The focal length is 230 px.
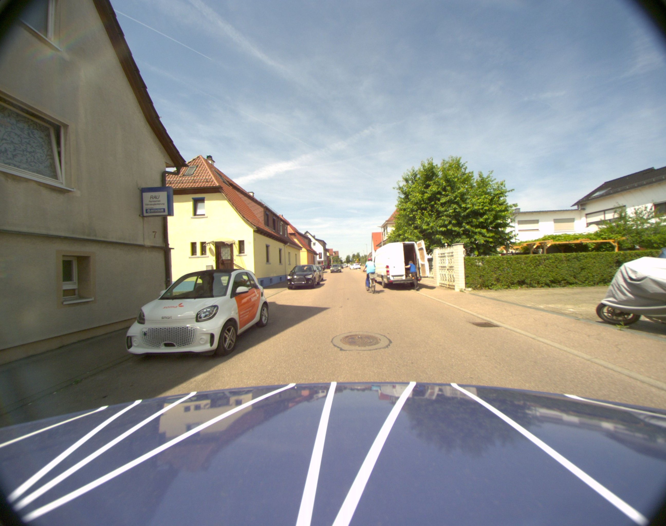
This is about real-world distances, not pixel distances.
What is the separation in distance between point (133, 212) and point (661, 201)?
37200 millimetres

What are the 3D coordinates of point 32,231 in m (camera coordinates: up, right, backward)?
(0.62, -5.37, -4.16)

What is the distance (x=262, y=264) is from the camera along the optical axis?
15.9 m

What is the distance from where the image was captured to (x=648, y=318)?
13.9 feet

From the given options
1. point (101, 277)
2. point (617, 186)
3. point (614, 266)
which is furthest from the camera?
point (617, 186)

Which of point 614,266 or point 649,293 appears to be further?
point 614,266

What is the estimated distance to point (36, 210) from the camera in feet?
13.8

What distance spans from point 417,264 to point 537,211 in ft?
79.6

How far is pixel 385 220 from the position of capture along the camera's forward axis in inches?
1295

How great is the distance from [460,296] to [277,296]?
8.99 meters

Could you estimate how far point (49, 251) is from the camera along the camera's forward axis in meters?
4.33

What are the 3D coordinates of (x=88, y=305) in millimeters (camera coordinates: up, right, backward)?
(-853, -5235, -4985)

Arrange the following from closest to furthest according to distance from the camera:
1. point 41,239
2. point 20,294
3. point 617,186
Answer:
point 20,294, point 41,239, point 617,186

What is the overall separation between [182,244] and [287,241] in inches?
350

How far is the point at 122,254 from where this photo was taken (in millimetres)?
5793

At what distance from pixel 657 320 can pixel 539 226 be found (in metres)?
30.6

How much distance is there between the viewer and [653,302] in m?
4.14

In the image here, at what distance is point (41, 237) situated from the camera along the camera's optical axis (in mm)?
4277

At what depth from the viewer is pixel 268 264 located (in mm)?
17057

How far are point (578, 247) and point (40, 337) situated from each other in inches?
1073

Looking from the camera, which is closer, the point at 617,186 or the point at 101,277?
the point at 101,277

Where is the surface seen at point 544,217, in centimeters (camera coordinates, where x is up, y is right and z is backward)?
(573, 2488, -2765)

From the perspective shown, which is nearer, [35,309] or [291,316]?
[35,309]
